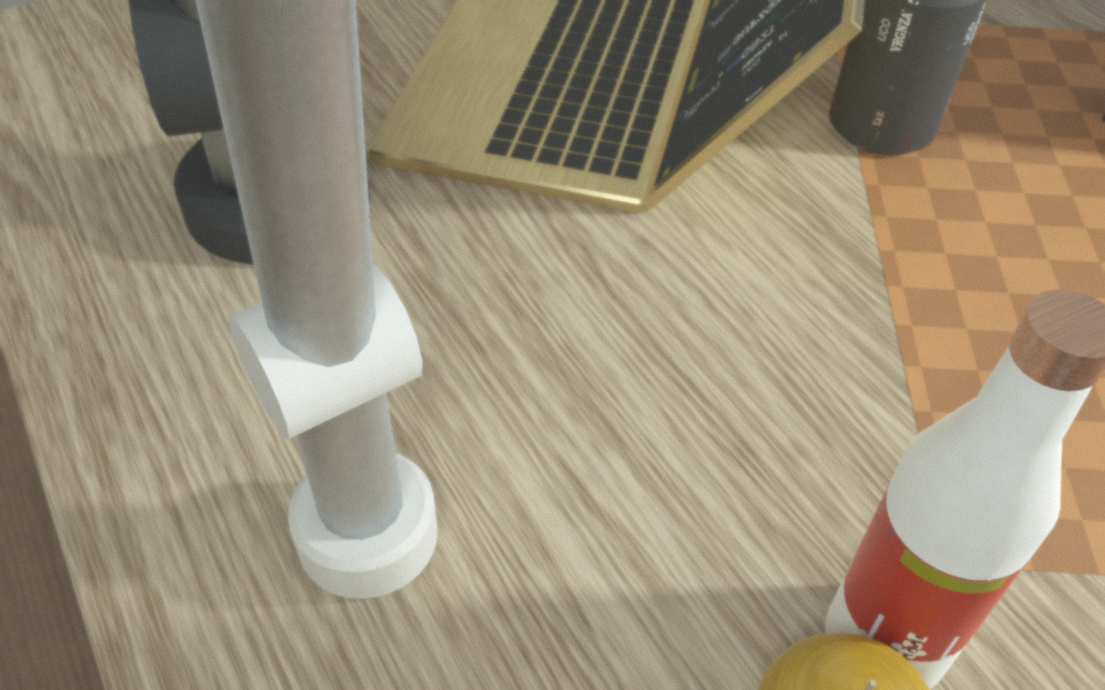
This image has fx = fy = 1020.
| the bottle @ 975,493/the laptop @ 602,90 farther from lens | The laptop |
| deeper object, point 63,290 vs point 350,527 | Point 63,290 |
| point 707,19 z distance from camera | 32.6 inches |
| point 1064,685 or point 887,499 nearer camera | Point 887,499 |
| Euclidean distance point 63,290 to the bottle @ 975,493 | 21.6 inches |
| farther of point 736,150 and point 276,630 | Point 736,150 |
